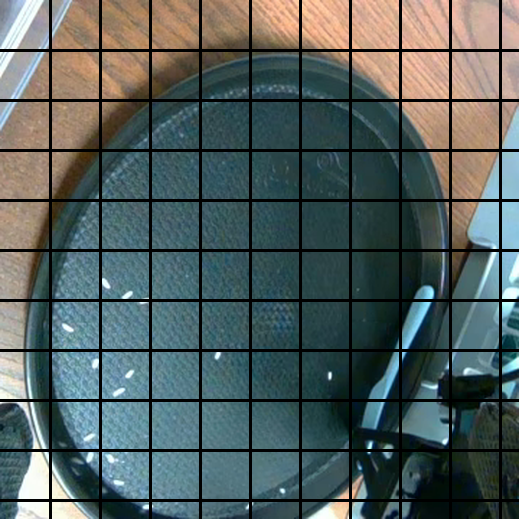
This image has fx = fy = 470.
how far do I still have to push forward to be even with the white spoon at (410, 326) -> roughly 0.290 m
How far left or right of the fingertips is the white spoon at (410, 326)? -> right 0.147 m
